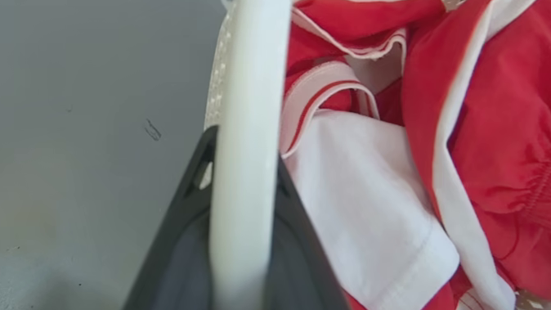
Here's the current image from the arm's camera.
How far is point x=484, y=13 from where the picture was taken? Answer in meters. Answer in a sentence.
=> Measured from the camera, point x=484, y=13 is 0.170 meters away.
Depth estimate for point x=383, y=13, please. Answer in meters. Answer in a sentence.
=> Point x=383, y=13 is at a depth of 0.200 meters.
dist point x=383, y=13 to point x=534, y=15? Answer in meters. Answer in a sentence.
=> Point x=383, y=13 and point x=534, y=15 sit about 0.062 meters from each other.
